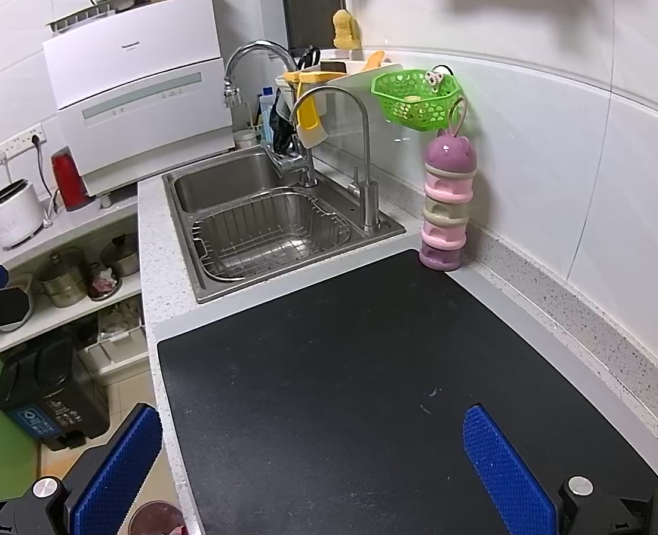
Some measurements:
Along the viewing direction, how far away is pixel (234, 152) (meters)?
The camera is 1.198 meters from pixel (234, 152).
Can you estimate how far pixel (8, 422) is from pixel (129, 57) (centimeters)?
Roughly 142.9 centimeters.
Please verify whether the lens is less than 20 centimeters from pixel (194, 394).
no
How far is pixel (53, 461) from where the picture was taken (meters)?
Somewhere near 1.076 meters.
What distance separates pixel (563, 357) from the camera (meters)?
Around 0.411 meters.
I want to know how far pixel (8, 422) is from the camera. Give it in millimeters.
The depth is 946 millimeters.
